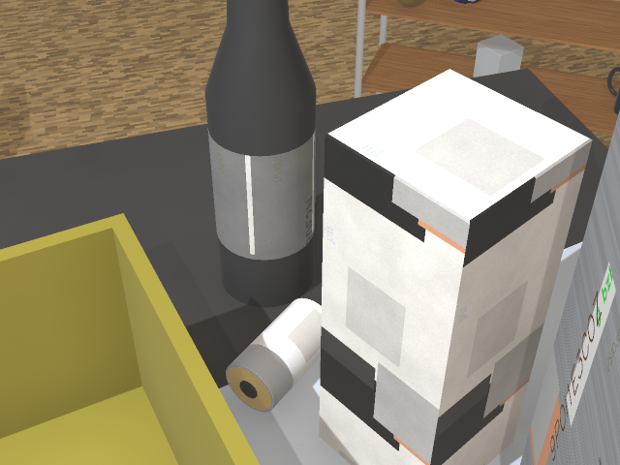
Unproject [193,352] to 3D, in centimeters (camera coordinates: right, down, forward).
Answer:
(-4.7, 4.8, 35.4)

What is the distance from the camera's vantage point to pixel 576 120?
2.288 feet

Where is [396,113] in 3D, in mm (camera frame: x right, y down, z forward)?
(35, -47, 348)

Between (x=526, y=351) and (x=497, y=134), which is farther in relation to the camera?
(x=526, y=351)

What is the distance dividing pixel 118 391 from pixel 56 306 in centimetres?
7.9

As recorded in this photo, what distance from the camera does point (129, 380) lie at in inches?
18.93

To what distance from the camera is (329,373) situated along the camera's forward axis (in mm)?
423

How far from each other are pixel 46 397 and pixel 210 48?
2195 millimetres

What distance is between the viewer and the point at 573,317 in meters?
0.312

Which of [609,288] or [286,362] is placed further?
[286,362]

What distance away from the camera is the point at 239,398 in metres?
0.481

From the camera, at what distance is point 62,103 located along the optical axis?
7.656 ft

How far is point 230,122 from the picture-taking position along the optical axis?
454 millimetres

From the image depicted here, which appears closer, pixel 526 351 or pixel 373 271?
pixel 373 271

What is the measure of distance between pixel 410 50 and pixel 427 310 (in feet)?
6.188

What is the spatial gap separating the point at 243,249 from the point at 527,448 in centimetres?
20.4

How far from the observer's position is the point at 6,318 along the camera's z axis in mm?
415

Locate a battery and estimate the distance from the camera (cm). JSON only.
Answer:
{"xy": [277, 356], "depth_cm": 46.6}
